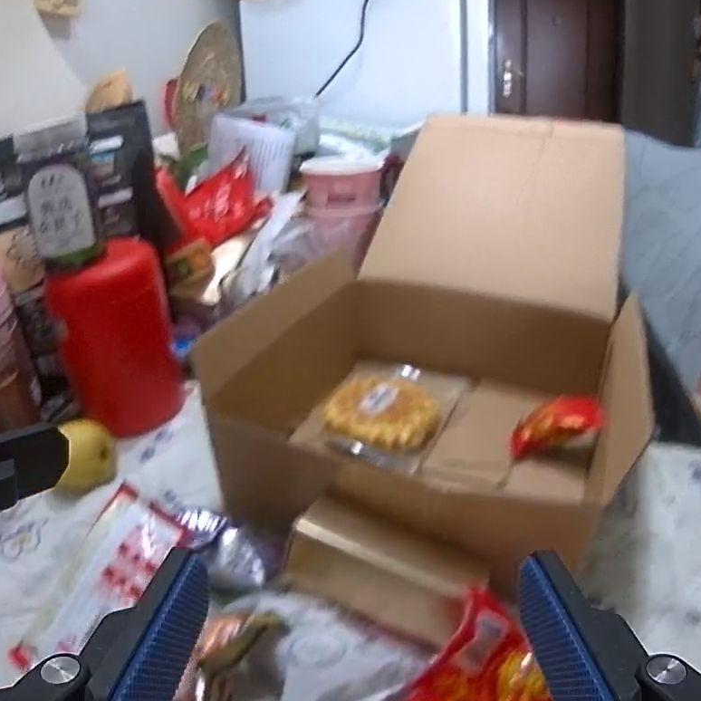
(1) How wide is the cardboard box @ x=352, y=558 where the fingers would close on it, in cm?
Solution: About 4.9 cm.
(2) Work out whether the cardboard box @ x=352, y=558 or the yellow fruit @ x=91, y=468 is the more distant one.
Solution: The yellow fruit.
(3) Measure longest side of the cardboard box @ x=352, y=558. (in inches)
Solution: About 3.6 in.
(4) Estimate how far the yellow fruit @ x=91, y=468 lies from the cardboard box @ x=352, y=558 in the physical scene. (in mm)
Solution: About 233 mm.
